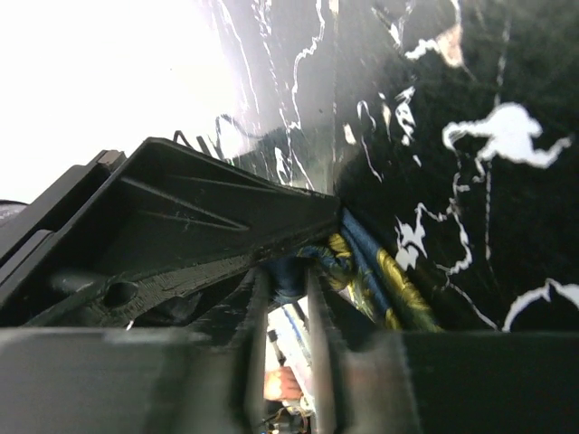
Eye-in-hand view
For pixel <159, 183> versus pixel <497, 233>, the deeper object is pixel <159, 183>.
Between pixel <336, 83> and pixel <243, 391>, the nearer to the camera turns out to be pixel <243, 391>.
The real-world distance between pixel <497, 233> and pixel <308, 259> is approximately 8.2 centimetres.
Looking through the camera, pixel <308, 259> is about 14.2 centimetres away.
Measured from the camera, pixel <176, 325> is 14.7 centimetres away.
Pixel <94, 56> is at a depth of 61.8 centimetres.
